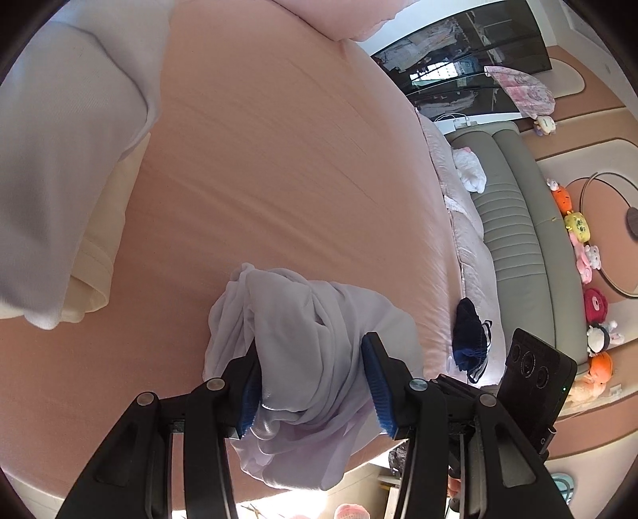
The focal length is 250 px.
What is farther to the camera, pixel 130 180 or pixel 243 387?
pixel 130 180

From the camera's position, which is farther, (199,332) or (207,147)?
(207,147)

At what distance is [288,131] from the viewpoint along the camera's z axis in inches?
9.91

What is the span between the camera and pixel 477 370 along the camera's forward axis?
1.456ft

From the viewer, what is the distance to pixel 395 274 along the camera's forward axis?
354 mm

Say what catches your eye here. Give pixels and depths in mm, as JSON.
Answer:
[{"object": "grey sofa", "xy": [510, 223], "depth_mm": 922}, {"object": "dark blue garment", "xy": [471, 335], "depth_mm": 475}, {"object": "pale lilac-white garment", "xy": [319, 315], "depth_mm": 109}, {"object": "pink bed", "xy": [278, 151], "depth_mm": 233}]

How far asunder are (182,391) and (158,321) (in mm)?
45

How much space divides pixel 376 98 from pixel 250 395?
2.548 feet

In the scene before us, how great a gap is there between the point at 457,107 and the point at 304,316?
8.430 feet

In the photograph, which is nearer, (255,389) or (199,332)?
(255,389)

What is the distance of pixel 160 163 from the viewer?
14.0 cm

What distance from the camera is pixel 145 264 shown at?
0.411 feet

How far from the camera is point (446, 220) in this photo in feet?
2.425

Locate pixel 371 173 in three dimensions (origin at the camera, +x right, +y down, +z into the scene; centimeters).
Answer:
(9.3, -16.8, 38.1)

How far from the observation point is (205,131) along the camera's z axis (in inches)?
6.80

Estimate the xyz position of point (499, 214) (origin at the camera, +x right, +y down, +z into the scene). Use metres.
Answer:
(0.928, -0.302, 0.966)

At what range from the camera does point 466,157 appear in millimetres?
1021

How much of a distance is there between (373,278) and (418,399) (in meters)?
0.244
